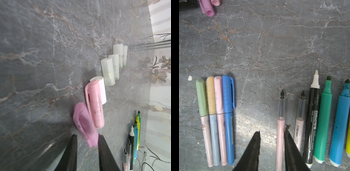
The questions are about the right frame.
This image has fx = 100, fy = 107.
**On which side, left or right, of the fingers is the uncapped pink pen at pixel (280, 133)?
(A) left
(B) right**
B

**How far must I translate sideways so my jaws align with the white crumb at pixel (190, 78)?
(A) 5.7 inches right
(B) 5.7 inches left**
B

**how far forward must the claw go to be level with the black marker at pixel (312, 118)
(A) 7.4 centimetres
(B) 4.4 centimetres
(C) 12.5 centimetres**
B

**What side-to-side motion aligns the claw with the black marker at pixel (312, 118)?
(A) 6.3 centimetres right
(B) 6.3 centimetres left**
A

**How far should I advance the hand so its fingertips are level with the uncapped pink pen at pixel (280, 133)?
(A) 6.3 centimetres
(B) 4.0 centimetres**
B

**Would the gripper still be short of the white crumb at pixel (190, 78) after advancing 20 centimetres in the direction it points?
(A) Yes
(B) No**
B

